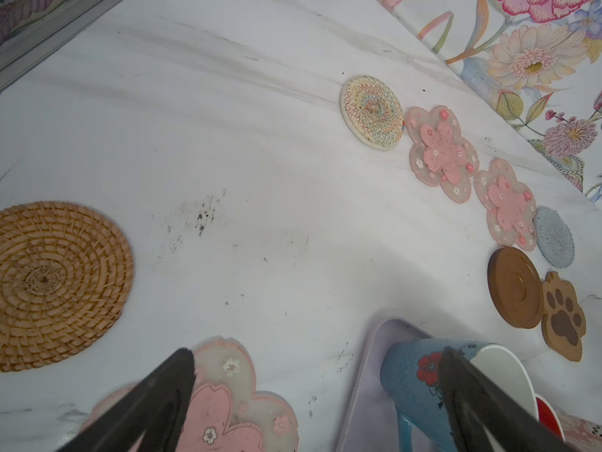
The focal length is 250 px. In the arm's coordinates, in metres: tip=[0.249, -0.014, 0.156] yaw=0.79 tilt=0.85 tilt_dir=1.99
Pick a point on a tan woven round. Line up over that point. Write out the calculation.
Tan woven round: at (45, 256)
Spot straight below the gripper: (249, 331)
Error right in the picture: about -0.147 m
Error up in the picture: about 0.052 m
Picture right, in the arm's axes = (cos(yaw), sin(yaw)) = (cos(0.79), sin(0.79)) = (0.704, 0.710)
Picture up, in the arm's axes = (-sin(yaw), cos(yaw)) = (-0.710, 0.704)
Move = error right * picture right + error up * picture up = -0.147 * (0.704, 0.710) + 0.052 * (-0.710, 0.704) = (-0.140, -0.068) m
Goal = tip + move = (0.249, -0.014) + (-0.140, -0.068) = (0.109, -0.082) m
Distance to move = sqrt((-0.140)^2 + (-0.068)^2) = 0.156 m
Lined up before moving (within 0.02 m)? 0.156 >= 0.02, so no
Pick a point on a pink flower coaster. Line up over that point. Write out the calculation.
Pink flower coaster: at (444, 157)
Spot straight below the gripper: (249, 331)
Error right in the picture: about 0.278 m
Error up in the picture: about 0.223 m
Picture right, in the arm's axes = (cos(yaw), sin(yaw)) = (cos(0.79), sin(0.79)) = (0.704, 0.710)
Picture up, in the arm's axes = (-sin(yaw), cos(yaw)) = (-0.710, 0.704)
Move = error right * picture right + error up * picture up = 0.278 * (0.704, 0.710) + 0.223 * (-0.710, 0.704) = (0.037, 0.354) m
Goal = tip + move = (0.249, -0.014) + (0.037, 0.354) = (0.286, 0.340) m
Distance to move = sqrt(0.037^2 + 0.354^2) = 0.356 m
Lined up before moving (within 0.02 m)? 0.356 >= 0.02, so no
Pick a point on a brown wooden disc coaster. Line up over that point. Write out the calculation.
Brown wooden disc coaster: at (514, 283)
Spot straight below the gripper: (249, 331)
Error right in the picture: about 0.381 m
Error up in the picture: about 0.048 m
Picture right, in the arm's axes = (cos(yaw), sin(yaw)) = (cos(0.79), sin(0.79)) = (0.704, 0.710)
Picture up, in the arm's axes = (-sin(yaw), cos(yaw)) = (-0.710, 0.704)
Move = error right * picture right + error up * picture up = 0.381 * (0.704, 0.710) + 0.048 * (-0.710, 0.704) = (0.234, 0.304) m
Goal = tip + move = (0.249, -0.014) + (0.234, 0.304) = (0.483, 0.290) m
Distance to move = sqrt(0.234^2 + 0.304^2) = 0.384 m
Lined up before moving (within 0.02 m)? 0.384 >= 0.02, so no
